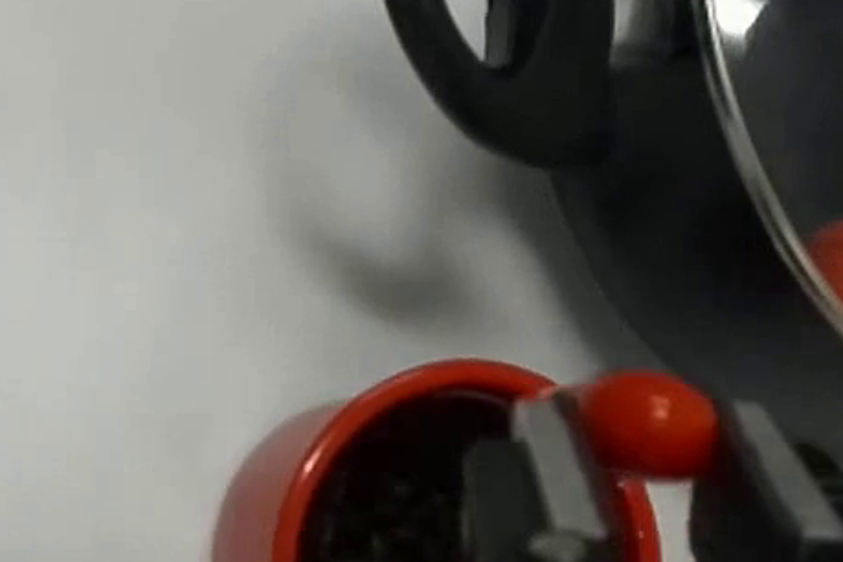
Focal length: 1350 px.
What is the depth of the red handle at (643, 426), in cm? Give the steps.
Real size ≈ 1.6 cm
Opposite edges: (583, 426), (717, 426)
Size in the image = 717 − 583 = 134 px
Depth = focal length × real size / size in the image = 1350 × 1.6 / 134 = 16.1 cm
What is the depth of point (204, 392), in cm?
35.9
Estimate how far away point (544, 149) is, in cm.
27.9
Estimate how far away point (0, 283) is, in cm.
34.3
